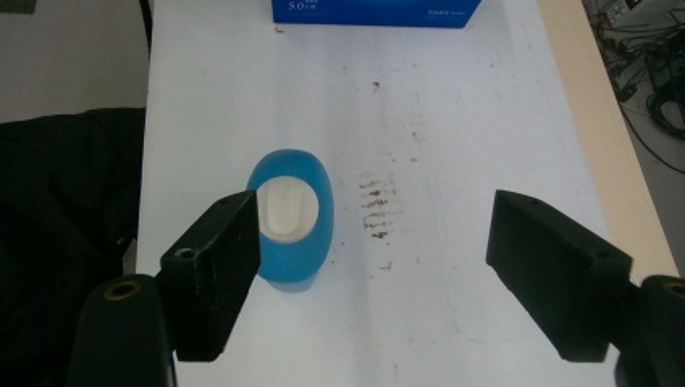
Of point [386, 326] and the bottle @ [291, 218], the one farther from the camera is point [386, 326].
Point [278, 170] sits 20.5 centimetres from the camera.
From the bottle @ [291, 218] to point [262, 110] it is 26.1 centimetres.
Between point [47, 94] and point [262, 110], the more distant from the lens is point [47, 94].
